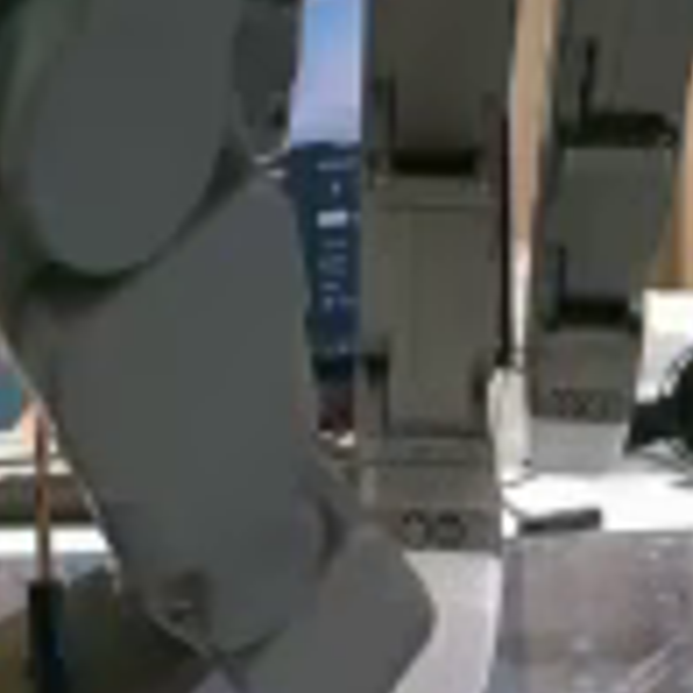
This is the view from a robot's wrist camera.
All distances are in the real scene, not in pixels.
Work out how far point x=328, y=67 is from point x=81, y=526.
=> Approximately 0.442 meters.
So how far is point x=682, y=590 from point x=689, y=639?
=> Close to 0.043 meters.
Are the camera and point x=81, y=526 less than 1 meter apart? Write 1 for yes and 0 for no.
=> 1
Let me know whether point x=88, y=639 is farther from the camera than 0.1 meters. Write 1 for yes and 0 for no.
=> 1
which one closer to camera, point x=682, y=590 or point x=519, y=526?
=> The nearer one is point x=682, y=590.
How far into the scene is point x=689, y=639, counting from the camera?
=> Approximately 0.228 meters.
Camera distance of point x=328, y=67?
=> 1.046 meters from the camera.
